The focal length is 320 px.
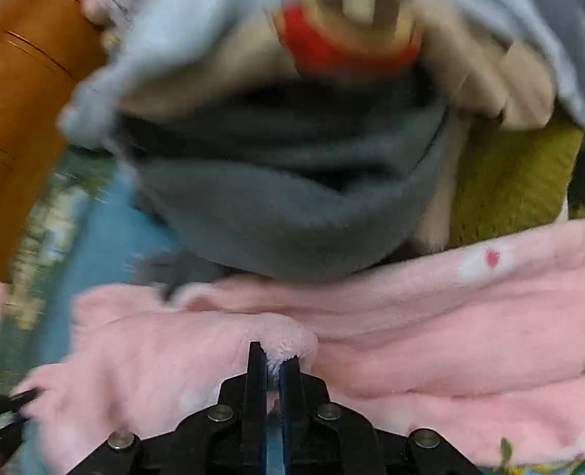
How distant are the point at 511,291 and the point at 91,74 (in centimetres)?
121.3

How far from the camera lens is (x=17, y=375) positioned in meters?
0.461

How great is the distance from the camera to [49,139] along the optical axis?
29.78 inches

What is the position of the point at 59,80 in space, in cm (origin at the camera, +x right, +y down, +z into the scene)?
(-73.5, -54.6, 73.3)

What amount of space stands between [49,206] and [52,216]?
6.5 centimetres

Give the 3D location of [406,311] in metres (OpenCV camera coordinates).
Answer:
(0.064, 0.039, 0.164)

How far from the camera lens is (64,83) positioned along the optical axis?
75.2cm

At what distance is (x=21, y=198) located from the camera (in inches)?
27.67

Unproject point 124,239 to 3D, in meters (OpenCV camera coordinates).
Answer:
(-0.262, -0.002, 0.446)

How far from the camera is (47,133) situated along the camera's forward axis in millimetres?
743

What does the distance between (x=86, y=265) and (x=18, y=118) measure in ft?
2.154

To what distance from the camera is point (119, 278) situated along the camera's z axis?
411 mm

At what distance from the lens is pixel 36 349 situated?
0.461 m

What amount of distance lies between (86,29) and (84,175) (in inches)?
24.74

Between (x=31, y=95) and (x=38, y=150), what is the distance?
19.2cm

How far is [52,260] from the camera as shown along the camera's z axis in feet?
1.840

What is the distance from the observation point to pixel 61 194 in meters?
0.687
